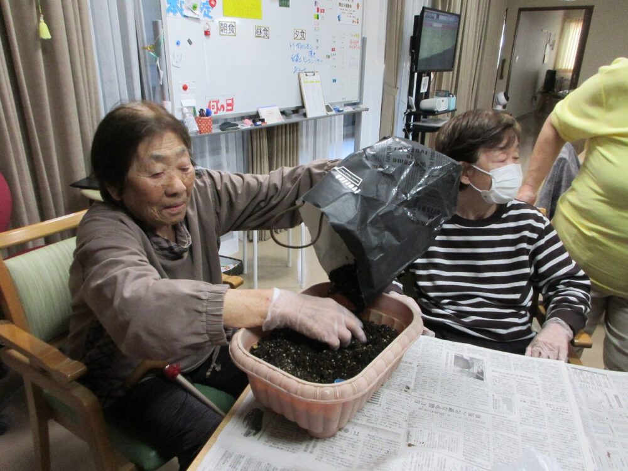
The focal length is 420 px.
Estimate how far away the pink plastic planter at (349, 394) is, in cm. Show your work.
Opposite edges: (234, 363), (421, 318)
Real size ≈ 31.4 cm
Apparent size = sqrt((421 - 234)^2 + (363 - 318)^2) = 192 px
Distance from the camera = focal length * real size / apparent size = 420 * 31.4 / 192 = 68.7 cm
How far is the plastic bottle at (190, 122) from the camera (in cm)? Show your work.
Opposite edges: (184, 106), (194, 133)
Real size ≈ 15.7 cm
Apparent size = sqrt((194 - 184)^2 + (133 - 106)^2) = 29 px
Distance from the camera = focal length * real size / apparent size = 420 * 15.7 / 29 = 227.4 cm
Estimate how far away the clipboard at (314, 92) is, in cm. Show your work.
Opposite edges: (308, 71), (316, 116)
Real size ≈ 34.3 cm
Apparent size = sqrt((316 - 308)^2 + (116 - 71)^2) = 46 px
Distance from the camera = focal length * real size / apparent size = 420 * 34.3 / 46 = 313.2 cm
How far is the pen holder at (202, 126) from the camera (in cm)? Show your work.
Opposite edges: (204, 116), (204, 134)
Real size ≈ 10.0 cm
Apparent size = 134 - 116 = 18 px
Distance from the camera = focal length * real size / apparent size = 420 * 10.0 / 18 = 233.3 cm
